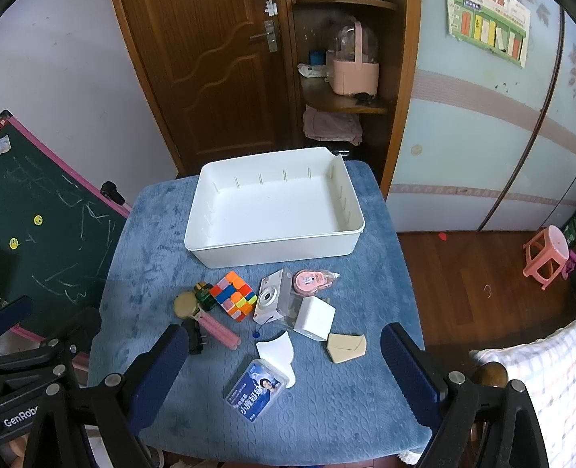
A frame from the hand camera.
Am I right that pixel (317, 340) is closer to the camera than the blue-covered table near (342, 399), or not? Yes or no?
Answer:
no
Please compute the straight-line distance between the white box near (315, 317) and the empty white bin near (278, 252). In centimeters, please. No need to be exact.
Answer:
Roughly 13 cm.
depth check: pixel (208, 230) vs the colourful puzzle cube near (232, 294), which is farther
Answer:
Looks like pixel (208, 230).
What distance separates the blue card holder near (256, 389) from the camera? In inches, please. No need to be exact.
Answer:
11 in, roughly.
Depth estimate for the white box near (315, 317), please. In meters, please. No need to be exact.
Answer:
The white box near (315, 317) sits about 0.35 m away.
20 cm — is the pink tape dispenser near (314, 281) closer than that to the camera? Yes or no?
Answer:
no
